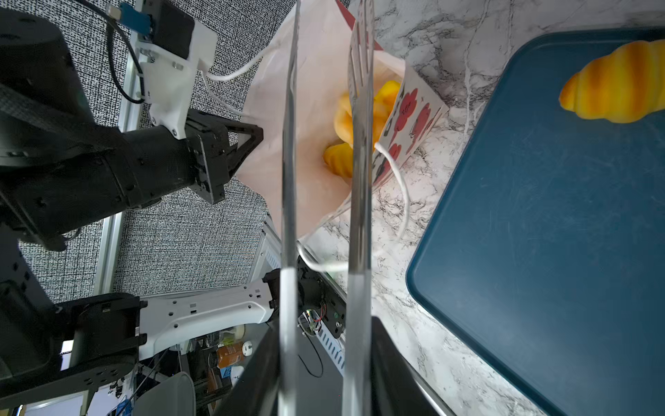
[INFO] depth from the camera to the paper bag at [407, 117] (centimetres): 26.4
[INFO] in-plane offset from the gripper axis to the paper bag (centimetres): right by 9.2 / up by 5.0
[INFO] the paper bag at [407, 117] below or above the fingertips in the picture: above
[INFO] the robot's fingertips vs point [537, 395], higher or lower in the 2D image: higher
